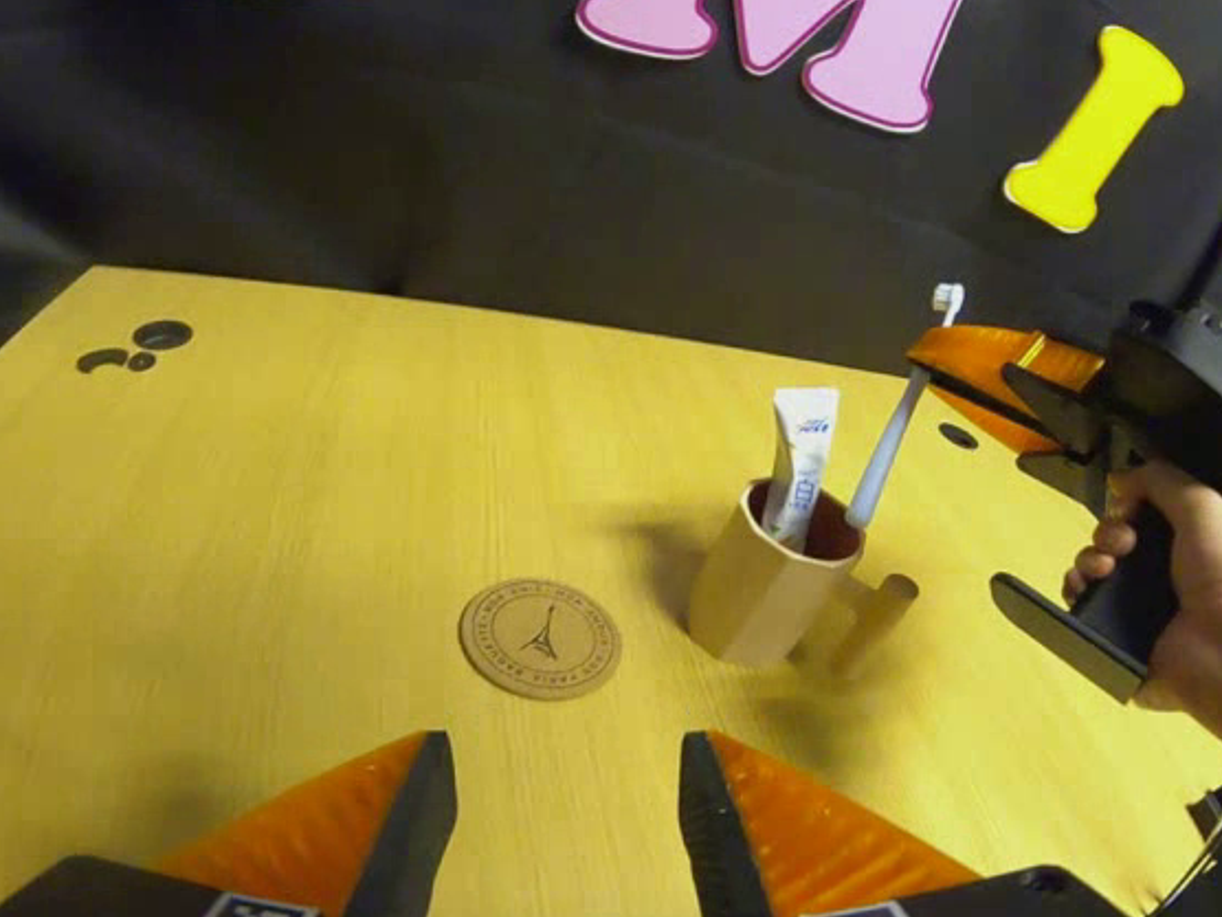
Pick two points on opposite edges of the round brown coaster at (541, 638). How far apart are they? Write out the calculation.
Real span ≈ 9.1 cm
Opposite edges: (462, 638), (618, 638)
Span in the image = 618 - 462 = 156 px
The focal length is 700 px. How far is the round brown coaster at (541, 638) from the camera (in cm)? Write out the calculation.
Depth = focal length · real span / span in the image = 700 · 9.1 / 156 = 40.8 cm
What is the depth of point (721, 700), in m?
0.377
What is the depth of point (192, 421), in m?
0.468
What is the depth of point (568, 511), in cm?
49.4
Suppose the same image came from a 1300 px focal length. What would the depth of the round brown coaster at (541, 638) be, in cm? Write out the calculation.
Depth = focal length · real span / span in the image = 1300 · 9.1 / 156 = 75.8 cm
